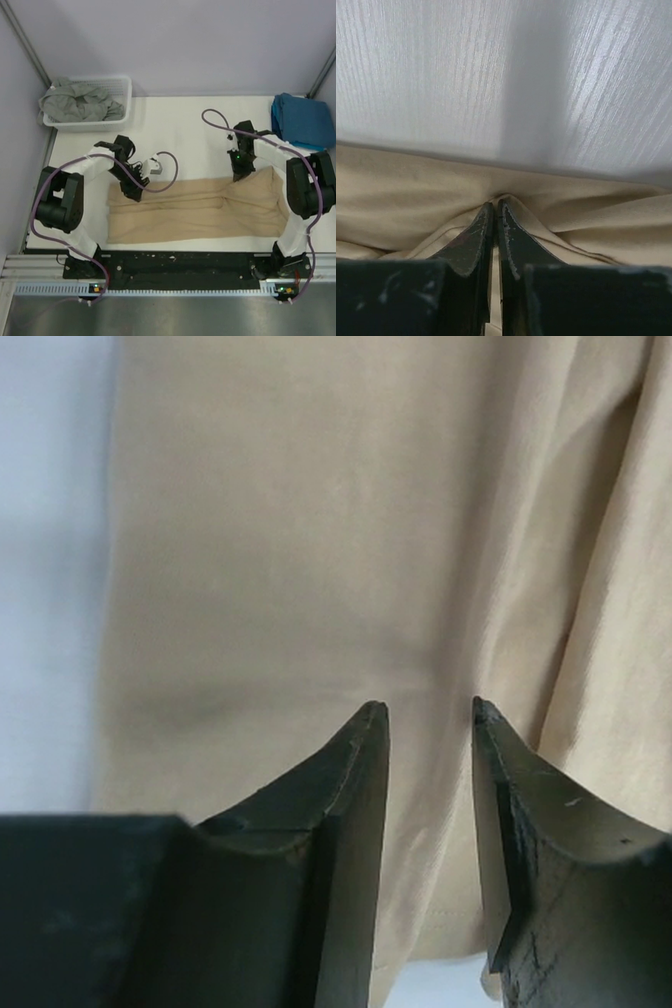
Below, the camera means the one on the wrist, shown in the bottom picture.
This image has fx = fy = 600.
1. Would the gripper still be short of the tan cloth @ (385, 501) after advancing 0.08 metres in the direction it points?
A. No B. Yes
A.
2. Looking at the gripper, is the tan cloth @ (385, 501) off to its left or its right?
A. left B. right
A.
